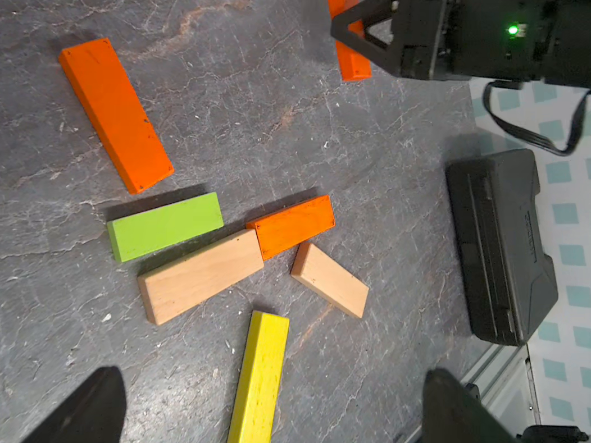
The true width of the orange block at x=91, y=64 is 1.2 inches.
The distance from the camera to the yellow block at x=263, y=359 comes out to 11.0 inches.
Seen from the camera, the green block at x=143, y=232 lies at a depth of 9.3 inches.
